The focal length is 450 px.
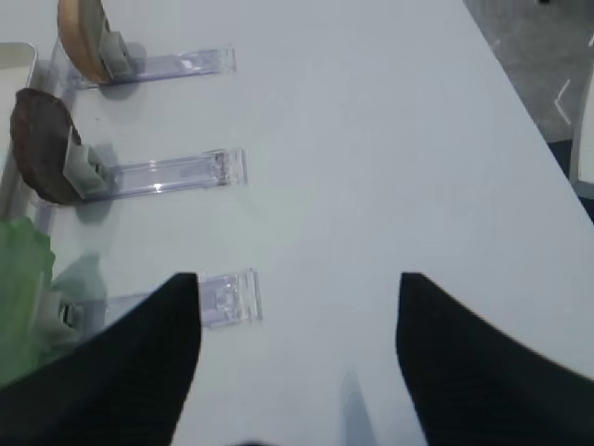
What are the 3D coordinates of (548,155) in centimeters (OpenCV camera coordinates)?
(22.1, -4.7, 40.8)

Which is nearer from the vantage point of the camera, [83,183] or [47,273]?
[47,273]

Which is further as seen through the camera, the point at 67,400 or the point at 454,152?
the point at 454,152

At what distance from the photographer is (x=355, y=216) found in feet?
1.237

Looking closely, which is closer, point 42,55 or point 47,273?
point 47,273

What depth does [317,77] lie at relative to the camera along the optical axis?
47.3 centimetres

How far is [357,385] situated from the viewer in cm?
30.3

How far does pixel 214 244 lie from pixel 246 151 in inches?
3.92

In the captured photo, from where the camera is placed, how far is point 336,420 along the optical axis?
0.291 m

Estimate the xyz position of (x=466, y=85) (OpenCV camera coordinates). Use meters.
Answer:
(0.168, -0.125, 0.460)

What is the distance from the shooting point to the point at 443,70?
1.553ft

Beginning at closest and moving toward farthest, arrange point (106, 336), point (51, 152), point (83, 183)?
point (106, 336) → point (51, 152) → point (83, 183)

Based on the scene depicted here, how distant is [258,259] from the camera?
35.7 centimetres

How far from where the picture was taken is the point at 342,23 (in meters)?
0.522

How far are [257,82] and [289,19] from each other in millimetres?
109

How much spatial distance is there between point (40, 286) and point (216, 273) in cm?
11.7

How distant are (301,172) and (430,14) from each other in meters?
0.271

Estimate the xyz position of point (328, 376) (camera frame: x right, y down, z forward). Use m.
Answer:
(0.019, 0.113, 0.306)

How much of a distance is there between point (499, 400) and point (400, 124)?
0.387m

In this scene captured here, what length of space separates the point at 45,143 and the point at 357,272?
0.253m

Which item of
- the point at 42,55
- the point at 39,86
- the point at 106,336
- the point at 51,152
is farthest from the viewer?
the point at 42,55

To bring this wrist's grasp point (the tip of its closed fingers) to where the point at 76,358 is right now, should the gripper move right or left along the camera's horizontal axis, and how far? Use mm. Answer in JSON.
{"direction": "left", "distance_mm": 37}

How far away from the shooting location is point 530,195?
385mm

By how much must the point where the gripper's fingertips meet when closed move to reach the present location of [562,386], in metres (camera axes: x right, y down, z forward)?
(0.039, 0.001, -0.055)

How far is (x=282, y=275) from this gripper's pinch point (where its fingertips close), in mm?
228

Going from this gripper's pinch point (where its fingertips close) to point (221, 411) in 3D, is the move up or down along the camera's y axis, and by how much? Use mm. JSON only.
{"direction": "down", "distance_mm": 106}

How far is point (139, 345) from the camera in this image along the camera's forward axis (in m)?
0.082
